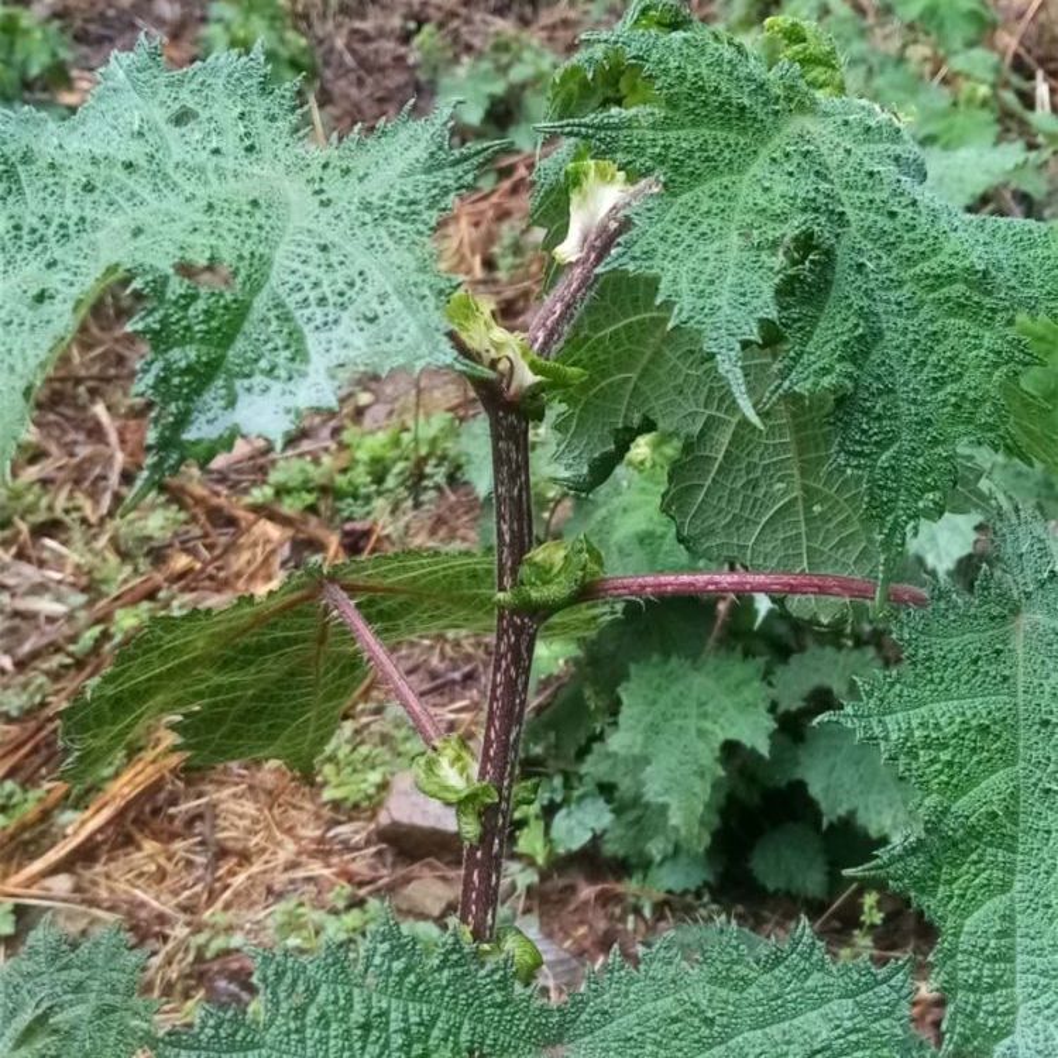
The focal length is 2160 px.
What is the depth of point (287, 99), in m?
0.939
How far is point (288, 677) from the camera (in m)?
1.085
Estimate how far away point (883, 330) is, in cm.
84.3
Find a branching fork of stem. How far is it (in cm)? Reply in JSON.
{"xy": [526, 627], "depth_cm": 95.1}
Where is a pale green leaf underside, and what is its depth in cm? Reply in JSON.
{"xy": [720, 449], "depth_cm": 104.6}
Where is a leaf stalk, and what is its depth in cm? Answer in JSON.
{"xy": [382, 663], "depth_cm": 98.3}
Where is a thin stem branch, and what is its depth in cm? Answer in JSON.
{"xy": [748, 587], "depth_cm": 94.5}
